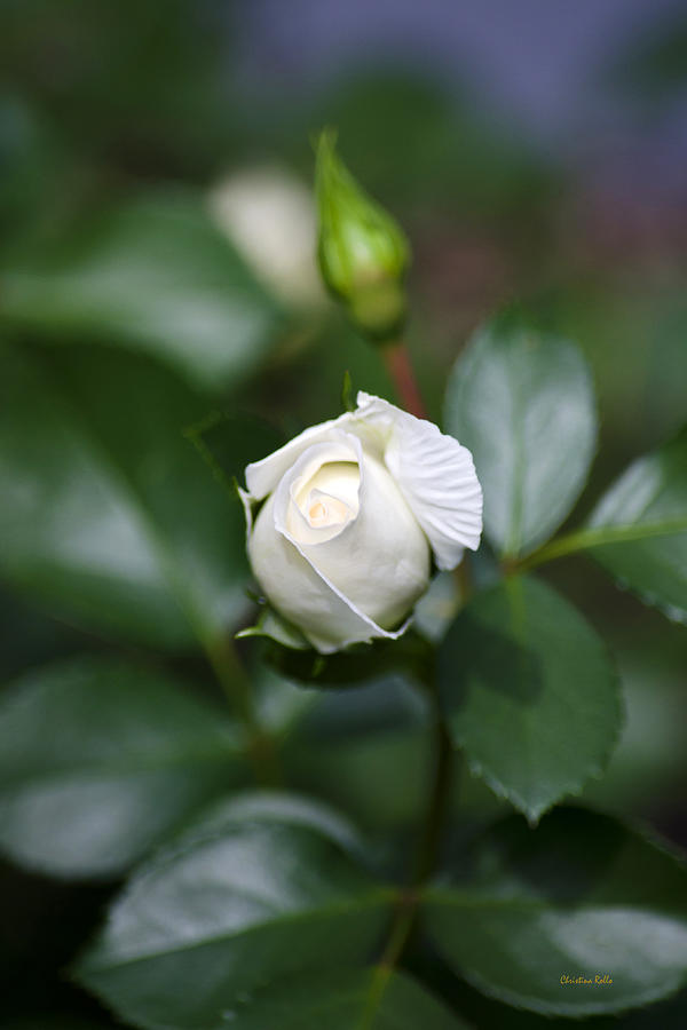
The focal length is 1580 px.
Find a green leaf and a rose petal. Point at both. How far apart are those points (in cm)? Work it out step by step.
Green leaf: pixel (528, 695), depth ≈ 21.5 cm
Rose petal: pixel (429, 477), depth ≈ 19.9 cm
Difference in the image plane ≈ 3.2 cm
Depth difference = 21.5 − 19.9 = 1.6 cm
Distance = √(difference in the image plane² + depth difference²) = √(3.2² + 1.6²) = 3.6 cm
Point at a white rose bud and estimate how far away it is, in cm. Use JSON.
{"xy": [358, 522], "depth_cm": 19.6}
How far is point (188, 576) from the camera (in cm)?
29.5
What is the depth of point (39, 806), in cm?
27.0
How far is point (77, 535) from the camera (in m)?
0.291
